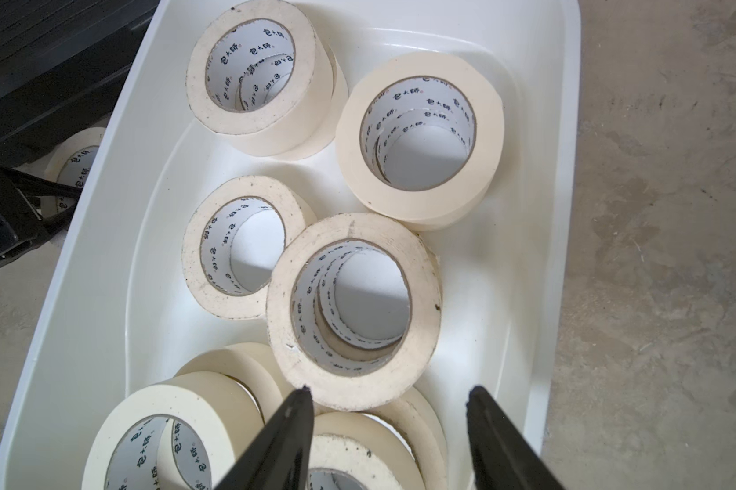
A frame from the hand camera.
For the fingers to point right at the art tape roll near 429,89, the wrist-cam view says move up.
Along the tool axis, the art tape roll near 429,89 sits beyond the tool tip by 18.2 cm.
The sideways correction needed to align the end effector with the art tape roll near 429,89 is 3.1 cm right.
